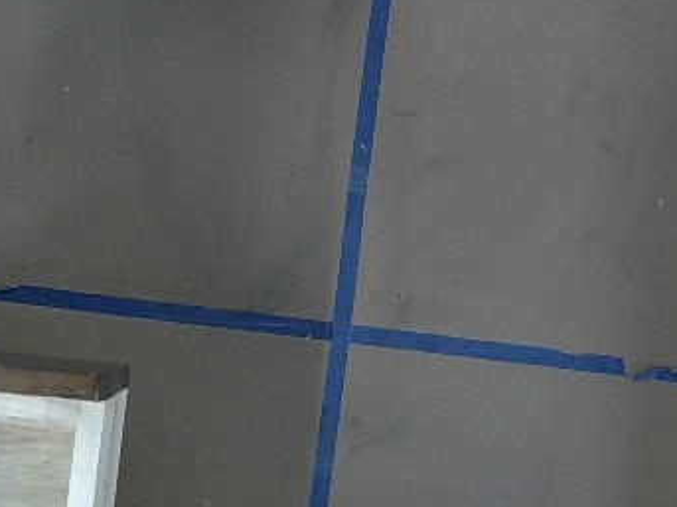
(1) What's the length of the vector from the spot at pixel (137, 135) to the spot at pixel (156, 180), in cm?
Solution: 2.6 cm
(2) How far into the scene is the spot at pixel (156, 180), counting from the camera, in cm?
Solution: 48.1 cm
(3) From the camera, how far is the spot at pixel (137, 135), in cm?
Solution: 48.0 cm
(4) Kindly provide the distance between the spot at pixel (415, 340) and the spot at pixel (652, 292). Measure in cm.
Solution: 13.0 cm
